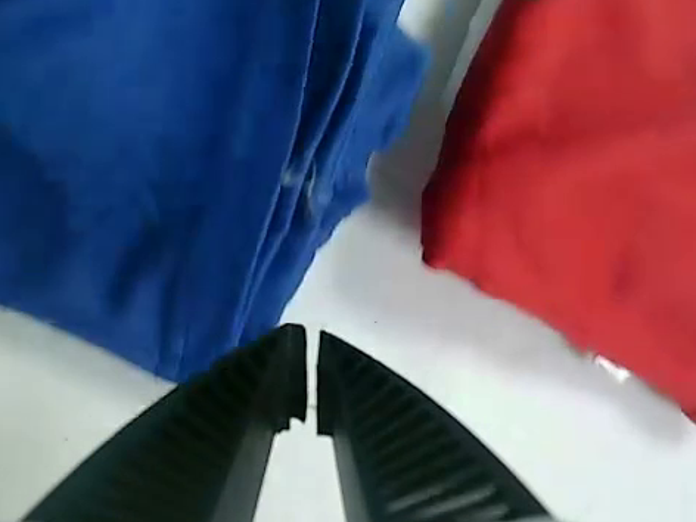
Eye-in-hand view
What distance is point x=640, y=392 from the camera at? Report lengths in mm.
About 235mm
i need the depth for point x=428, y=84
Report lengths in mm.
About 219mm
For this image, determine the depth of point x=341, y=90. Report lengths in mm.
About 177mm
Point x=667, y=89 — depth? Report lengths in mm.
About 191mm
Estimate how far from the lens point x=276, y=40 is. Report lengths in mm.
About 185mm
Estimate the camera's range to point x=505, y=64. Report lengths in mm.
About 188mm
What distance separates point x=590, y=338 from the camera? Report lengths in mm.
About 203mm
